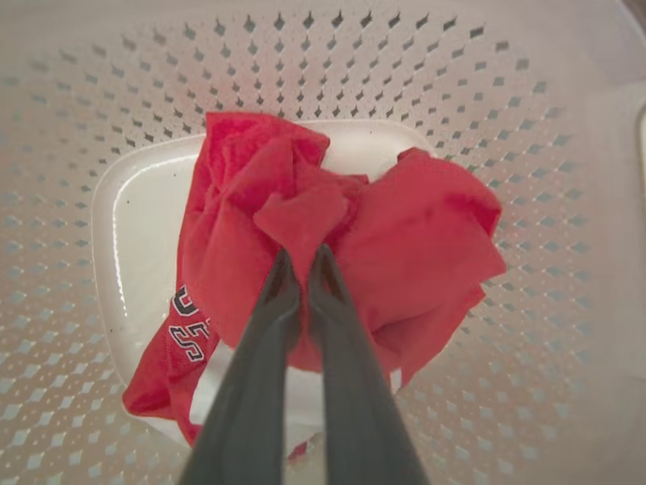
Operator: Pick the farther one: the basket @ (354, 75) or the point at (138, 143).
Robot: The point at (138, 143), by depth.
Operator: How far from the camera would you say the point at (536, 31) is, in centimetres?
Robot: It's roughly 12.9 cm from the lens.
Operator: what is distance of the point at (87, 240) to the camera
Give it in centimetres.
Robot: 19.7 cm, roughly.
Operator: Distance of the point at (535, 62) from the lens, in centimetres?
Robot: It's roughly 14.2 cm from the lens.
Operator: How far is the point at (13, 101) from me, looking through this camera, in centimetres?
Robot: Close to 12.5 cm.
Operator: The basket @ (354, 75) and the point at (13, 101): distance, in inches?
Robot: It's about 6.0 in.
